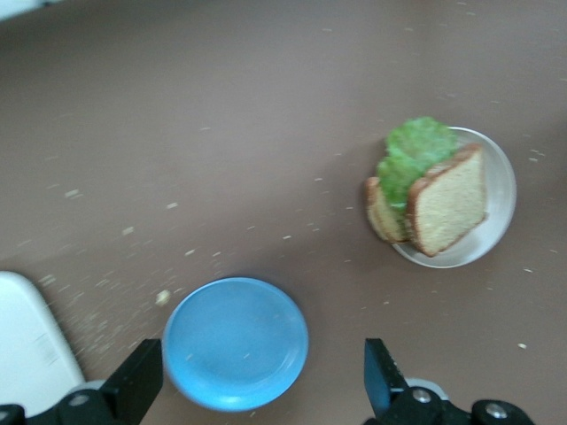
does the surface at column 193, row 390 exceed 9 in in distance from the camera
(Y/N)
Y
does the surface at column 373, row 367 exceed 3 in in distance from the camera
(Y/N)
Y
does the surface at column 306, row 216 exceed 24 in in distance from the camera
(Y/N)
N
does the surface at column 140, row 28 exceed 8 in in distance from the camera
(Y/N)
Y
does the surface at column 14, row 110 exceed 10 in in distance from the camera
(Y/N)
Y
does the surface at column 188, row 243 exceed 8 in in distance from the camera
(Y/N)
Y
